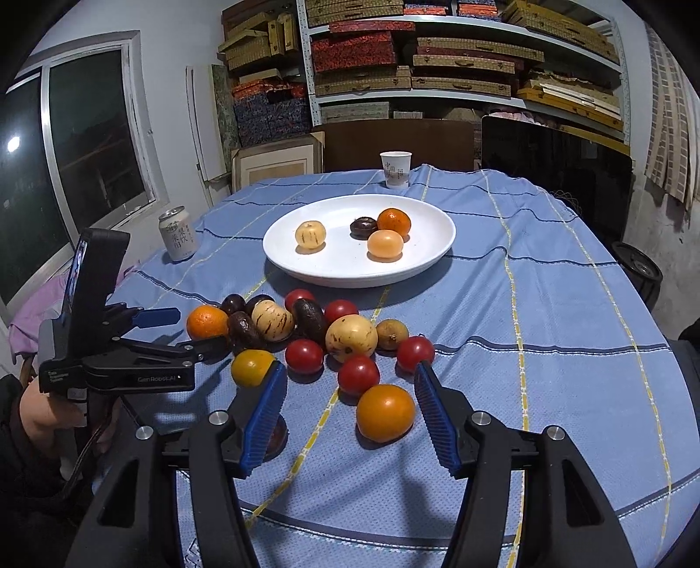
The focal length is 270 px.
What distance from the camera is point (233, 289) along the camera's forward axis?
0.326 metres

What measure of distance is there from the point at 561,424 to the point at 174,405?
1.045ft

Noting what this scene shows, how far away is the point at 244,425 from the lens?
0.073m

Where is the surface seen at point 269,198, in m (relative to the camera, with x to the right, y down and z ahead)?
(-0.208, -0.254, 0.632)

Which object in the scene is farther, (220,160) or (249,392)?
(220,160)

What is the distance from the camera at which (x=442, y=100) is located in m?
1.109

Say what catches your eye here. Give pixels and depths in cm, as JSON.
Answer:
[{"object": "drink can", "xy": [176, 239], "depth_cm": 39.1}, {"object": "white plate", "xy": [419, 266], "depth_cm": 26.2}, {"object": "orange tomato", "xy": [385, 413], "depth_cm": 14.8}, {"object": "paper cup", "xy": [396, 169], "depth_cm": 55.3}, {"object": "large orange", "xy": [206, 322], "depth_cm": 21.8}]

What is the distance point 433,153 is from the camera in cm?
122.6

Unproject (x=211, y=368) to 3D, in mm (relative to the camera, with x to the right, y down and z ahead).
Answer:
(-131, 67, 223)

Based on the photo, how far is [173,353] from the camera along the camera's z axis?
0.511 ft

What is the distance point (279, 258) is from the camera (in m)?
0.328

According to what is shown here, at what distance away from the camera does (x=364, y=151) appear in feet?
4.338

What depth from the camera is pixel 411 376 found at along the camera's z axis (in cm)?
20.1

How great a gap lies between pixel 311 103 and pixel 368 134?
395 mm

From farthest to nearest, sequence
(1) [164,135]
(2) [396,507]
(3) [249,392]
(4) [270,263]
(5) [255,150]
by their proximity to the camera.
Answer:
(5) [255,150] → (1) [164,135] → (4) [270,263] → (2) [396,507] → (3) [249,392]

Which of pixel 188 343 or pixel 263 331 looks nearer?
pixel 188 343

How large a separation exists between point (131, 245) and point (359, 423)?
1.491 meters

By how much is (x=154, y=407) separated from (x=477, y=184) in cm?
72.4
